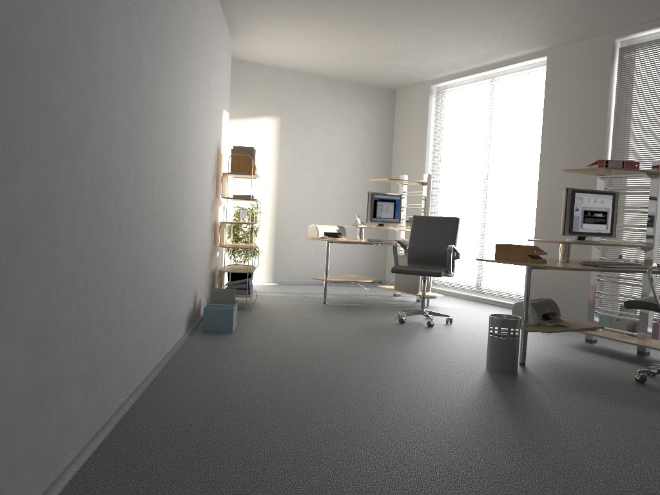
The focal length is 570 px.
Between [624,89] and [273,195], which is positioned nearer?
[624,89]

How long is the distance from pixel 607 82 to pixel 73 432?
5.80 meters

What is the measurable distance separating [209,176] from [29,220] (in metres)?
3.72

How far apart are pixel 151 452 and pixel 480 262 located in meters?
5.75

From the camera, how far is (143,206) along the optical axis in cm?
300

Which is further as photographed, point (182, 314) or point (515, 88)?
point (515, 88)

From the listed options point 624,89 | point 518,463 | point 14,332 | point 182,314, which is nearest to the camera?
point 14,332

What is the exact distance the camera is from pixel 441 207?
822 centimetres

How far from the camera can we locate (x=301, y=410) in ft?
9.50

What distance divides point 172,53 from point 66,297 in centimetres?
204

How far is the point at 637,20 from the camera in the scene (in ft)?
17.8

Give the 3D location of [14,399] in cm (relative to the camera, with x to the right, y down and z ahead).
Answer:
(-91, 44, 165)

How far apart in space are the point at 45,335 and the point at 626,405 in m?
3.03

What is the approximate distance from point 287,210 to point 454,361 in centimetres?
443

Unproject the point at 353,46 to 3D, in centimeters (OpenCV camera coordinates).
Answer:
(28, -235, 668)

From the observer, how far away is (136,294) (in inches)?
116

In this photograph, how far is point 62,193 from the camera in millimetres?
1934

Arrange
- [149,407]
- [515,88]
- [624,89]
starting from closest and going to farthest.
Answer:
1. [149,407]
2. [624,89]
3. [515,88]

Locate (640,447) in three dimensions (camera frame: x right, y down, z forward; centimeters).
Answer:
(143, 92, 263)

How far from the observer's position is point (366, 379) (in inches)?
138

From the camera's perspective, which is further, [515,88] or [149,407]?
[515,88]

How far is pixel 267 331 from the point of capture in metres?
4.79

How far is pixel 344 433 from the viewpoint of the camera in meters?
2.62
